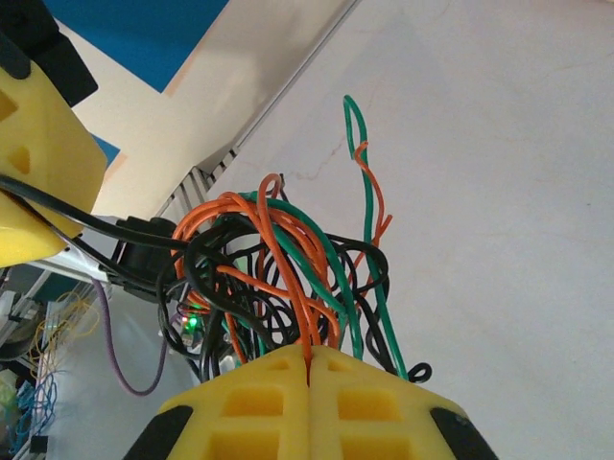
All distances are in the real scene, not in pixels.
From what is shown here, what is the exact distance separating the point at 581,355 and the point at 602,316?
0.027 meters

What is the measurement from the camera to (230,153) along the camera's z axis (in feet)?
2.283

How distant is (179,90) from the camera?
644 mm

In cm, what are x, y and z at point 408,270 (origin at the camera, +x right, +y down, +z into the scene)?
(9.2, 3.6, 33.5)

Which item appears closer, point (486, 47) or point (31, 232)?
point (31, 232)

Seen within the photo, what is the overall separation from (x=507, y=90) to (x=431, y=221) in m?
0.141

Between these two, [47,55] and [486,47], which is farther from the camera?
[486,47]

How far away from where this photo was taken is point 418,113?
1.329ft

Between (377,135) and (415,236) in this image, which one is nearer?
(415,236)

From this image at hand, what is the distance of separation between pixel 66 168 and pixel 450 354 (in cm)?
27.6

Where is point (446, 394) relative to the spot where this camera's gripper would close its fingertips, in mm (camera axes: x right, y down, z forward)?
(101, 86, 178)

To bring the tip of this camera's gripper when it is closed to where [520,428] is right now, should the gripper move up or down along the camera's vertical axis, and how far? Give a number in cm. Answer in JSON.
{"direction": "down", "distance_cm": 9.2}

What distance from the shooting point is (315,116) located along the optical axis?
53.3 centimetres

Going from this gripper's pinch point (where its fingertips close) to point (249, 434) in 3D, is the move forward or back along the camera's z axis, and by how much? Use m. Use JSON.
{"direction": "back", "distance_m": 0.036}

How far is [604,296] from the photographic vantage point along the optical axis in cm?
23.5

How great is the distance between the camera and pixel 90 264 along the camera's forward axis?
36.7 cm

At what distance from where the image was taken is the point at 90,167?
0.338 ft

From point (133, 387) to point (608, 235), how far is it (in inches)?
23.46

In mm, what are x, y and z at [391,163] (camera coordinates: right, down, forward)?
(92, -71, 401)

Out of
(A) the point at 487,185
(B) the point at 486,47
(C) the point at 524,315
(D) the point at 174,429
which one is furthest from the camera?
(B) the point at 486,47

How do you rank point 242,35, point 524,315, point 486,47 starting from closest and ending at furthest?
point 524,315
point 486,47
point 242,35

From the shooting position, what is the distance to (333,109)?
511mm

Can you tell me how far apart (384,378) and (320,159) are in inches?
16.81

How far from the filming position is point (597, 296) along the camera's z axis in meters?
0.237

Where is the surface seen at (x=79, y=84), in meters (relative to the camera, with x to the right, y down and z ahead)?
(-0.094, -0.061, 0.156)

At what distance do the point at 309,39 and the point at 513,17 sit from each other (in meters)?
0.396

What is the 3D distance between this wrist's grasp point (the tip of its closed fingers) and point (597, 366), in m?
0.222
